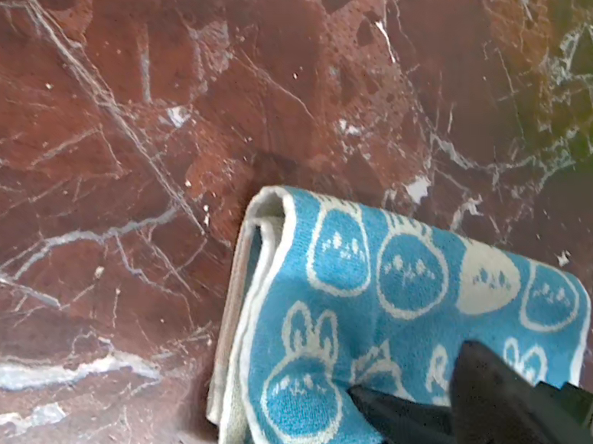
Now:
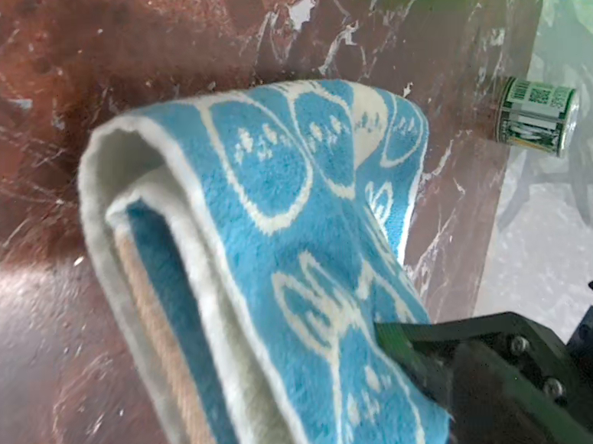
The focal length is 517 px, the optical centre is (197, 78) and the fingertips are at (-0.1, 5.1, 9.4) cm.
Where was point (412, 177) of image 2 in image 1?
[573, 348]
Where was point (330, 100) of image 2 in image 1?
[427, 247]
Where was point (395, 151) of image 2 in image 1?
[542, 316]
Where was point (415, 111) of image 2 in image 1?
[568, 281]
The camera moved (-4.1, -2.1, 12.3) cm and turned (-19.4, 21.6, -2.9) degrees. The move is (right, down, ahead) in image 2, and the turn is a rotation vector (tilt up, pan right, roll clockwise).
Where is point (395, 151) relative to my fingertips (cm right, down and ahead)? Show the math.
Same point in image 1: (542, 316)
Lens distortion: small
With the camera's turn undone = (542, 316) rotated by (19.4, -21.6, 2.9) degrees = (285, 115)
Disparity in x = 285 − 395 = -110 px
Pixels from centre = 285 − 197 = 88 px
Depth = (focal length × move right − pixels from centre × move ahead) / disparity = (517 × (-4.1) − 88 × 12.3) / (-110) = (-2119.7 − 1082.4) / (-110) = -3202.1 / (-110) = 29.1 cm
Right of the camera ≈ 11.2 cm
Down from the camera ≈ 3.9 cm
Offset = (right, down, depth) − fingertips = (11.2, 3.9, 29.1) − (-0.1, 5.1, 9.4) = (11.3, -1.2, 19.7) cm
Between the fingers? no
